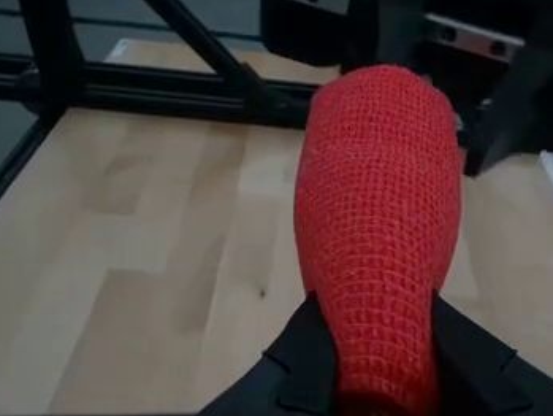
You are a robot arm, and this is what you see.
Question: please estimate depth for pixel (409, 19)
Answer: 17.8 centimeters

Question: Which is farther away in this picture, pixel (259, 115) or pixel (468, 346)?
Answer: pixel (259, 115)

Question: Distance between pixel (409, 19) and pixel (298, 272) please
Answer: 27.8 centimeters

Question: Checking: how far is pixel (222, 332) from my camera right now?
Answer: 38.1 centimeters

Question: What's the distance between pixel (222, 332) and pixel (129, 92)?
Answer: 33.7 centimeters

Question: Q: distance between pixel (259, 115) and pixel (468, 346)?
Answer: 53.1 centimeters

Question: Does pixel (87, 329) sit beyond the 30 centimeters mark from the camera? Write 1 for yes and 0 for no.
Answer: 1

